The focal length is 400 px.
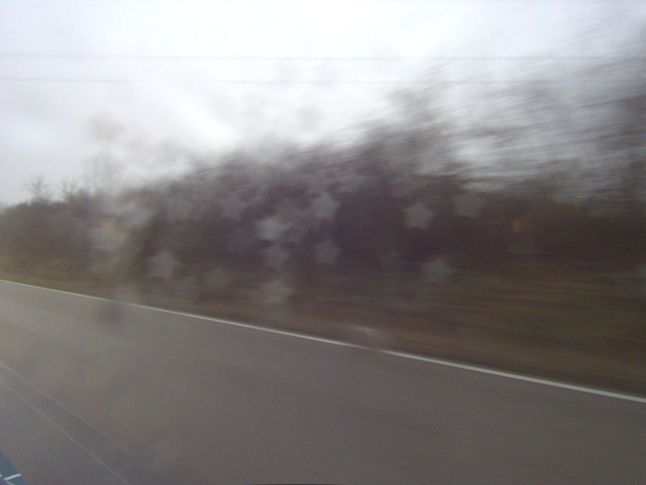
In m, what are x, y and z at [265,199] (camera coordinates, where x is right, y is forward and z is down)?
(-2.13, 14.59, -1.52)

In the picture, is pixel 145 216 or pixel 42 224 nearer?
pixel 145 216

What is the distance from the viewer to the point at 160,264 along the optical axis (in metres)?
17.6

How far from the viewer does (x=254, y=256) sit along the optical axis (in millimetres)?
14147

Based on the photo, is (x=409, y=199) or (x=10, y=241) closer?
(x=409, y=199)

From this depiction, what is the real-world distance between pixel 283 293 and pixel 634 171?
27.7 feet

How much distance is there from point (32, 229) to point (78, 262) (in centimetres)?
1337

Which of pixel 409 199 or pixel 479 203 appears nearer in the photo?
pixel 479 203

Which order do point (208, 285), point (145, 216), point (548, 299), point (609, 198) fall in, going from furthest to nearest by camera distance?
point (145, 216) > point (208, 285) > point (609, 198) > point (548, 299)

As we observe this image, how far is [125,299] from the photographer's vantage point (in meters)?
11.8

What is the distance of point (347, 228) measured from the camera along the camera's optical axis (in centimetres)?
1196

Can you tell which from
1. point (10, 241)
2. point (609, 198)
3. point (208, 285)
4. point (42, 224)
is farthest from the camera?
point (10, 241)

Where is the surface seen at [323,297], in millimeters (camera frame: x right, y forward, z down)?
(8, 10562, 1403)

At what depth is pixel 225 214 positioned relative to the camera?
16.8 metres

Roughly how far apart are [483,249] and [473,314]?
1.88m

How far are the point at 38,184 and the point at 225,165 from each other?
24.0 meters

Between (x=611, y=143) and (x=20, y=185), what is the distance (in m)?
37.3

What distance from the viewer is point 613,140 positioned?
333 inches

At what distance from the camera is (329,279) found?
11.0 metres

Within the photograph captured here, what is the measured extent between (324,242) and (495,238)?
5420 mm

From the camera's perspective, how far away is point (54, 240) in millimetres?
28369

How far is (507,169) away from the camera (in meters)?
10.1

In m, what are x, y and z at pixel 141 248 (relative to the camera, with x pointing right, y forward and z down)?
(-9.13, 19.78, 0.31)
